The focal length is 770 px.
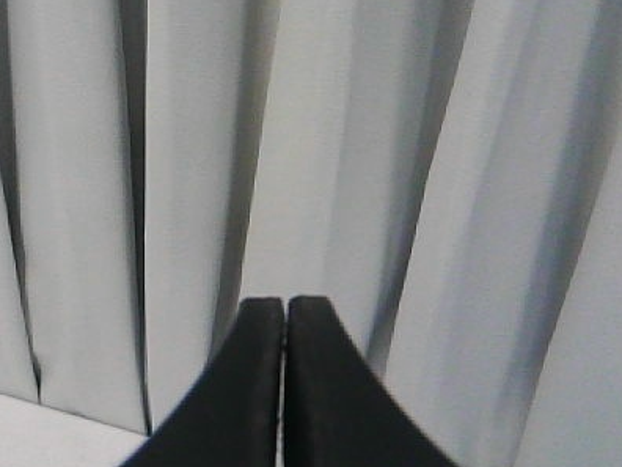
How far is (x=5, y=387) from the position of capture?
2.607 feet

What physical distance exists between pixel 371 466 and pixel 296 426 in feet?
0.076

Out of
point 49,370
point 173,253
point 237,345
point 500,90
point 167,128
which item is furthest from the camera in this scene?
point 49,370

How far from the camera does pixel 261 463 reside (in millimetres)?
74

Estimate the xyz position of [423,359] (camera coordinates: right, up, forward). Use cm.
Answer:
(8.6, -9.6, 61.4)

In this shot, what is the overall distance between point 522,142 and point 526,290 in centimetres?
12.0

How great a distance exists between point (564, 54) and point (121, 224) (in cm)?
36.7

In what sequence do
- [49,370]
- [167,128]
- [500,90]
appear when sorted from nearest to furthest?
[500,90] < [167,128] < [49,370]

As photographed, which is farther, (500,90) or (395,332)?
(395,332)

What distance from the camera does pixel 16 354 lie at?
75.9 cm

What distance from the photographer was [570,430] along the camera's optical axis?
61.7cm

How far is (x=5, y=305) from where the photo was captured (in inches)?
28.34

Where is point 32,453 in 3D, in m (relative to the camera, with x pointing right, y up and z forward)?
(-0.259, -0.203, 0.734)

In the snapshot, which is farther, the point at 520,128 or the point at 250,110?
the point at 250,110

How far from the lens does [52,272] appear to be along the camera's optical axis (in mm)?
690

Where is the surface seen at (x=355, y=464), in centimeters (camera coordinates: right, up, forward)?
(0.4, -2.1, 7.3)

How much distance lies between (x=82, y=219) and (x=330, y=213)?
213mm

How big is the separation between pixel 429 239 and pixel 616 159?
13.6 cm

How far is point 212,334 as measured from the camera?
2.217ft

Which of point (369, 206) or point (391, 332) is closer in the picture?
point (369, 206)

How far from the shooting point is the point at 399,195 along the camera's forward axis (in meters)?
0.581

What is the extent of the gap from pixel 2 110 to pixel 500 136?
0.401m

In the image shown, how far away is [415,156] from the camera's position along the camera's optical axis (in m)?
0.572
